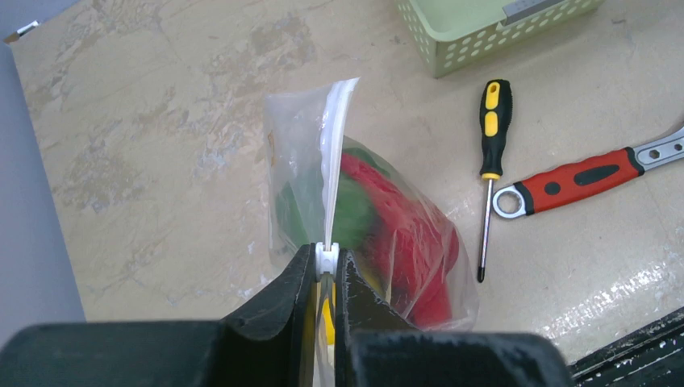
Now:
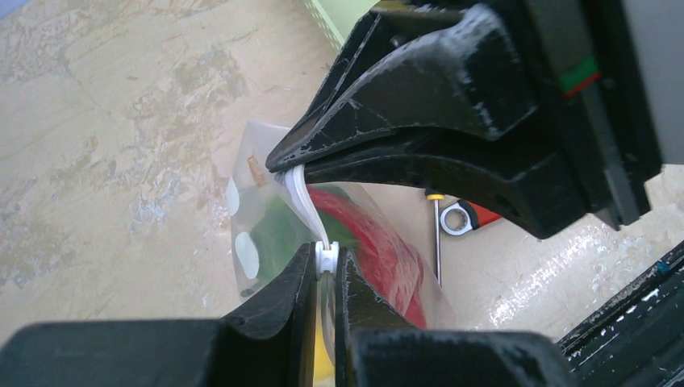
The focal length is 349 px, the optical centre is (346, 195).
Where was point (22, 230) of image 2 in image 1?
[104, 164]
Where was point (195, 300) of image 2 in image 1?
[242, 246]
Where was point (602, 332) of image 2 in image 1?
[661, 344]
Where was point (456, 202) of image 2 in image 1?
[511, 185]
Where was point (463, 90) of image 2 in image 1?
moved
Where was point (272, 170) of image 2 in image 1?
moved
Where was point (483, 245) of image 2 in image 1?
[535, 232]
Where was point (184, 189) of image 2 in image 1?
[245, 143]
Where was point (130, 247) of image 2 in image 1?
[191, 190]
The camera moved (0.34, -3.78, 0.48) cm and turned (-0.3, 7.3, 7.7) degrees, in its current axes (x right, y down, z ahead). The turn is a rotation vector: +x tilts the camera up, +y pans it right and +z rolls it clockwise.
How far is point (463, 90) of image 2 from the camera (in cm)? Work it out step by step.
Match in image 1: it moved, so can't triangulate
Depth by eye ≈ 6.7 cm
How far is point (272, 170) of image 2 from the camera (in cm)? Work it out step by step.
Match in image 1: it moved, so can't triangulate
Depth by eye ≈ 15.7 cm
